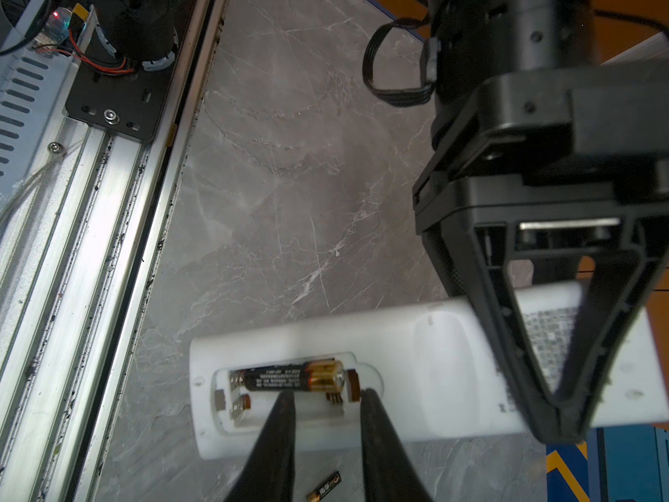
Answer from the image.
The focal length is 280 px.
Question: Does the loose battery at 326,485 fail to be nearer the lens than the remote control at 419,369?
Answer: yes

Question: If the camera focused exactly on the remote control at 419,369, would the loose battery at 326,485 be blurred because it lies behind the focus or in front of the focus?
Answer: behind the focus

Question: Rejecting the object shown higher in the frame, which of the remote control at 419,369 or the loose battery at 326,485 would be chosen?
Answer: the loose battery

